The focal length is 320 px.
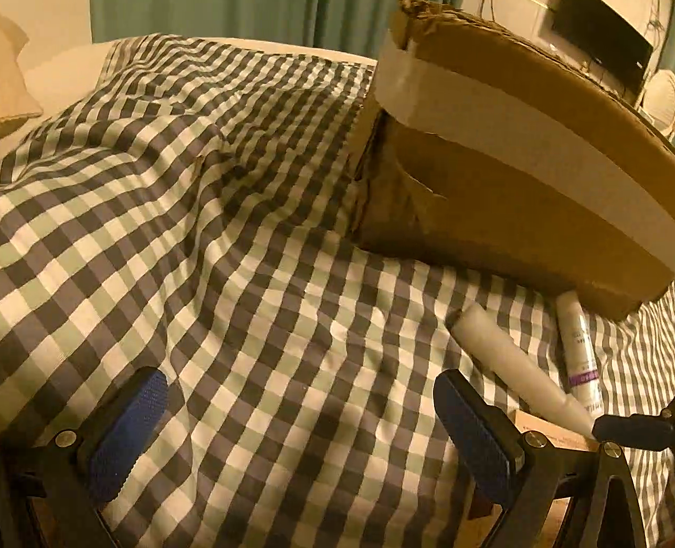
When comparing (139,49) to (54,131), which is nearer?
(54,131)

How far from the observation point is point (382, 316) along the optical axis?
17.1cm

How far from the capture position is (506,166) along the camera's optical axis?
0.124m

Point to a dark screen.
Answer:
(601, 40)

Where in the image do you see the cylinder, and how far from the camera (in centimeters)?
(517, 365), 15.9 centimeters

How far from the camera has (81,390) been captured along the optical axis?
71mm

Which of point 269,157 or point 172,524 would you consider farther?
point 269,157

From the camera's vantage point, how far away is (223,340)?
14.6 centimetres

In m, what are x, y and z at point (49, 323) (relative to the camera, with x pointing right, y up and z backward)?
(-0.086, -0.015, -0.068)

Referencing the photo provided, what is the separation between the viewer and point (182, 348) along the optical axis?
135mm

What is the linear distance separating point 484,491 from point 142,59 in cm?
42.7

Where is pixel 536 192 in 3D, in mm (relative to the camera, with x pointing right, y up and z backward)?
(97, 39, -130)

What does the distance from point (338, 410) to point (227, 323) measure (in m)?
0.066

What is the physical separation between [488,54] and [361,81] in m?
0.331

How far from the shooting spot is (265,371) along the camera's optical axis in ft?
0.468

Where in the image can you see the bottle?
[580,360]

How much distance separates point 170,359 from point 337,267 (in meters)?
0.101

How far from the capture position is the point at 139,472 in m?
0.082

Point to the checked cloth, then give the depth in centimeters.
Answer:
[260,245], 17.9 centimeters

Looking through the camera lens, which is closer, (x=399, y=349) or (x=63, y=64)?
(x=399, y=349)

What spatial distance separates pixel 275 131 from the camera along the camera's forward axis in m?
0.275

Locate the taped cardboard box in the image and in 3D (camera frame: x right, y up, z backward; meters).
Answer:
(549, 171), at (0.099, 0.047, -0.121)
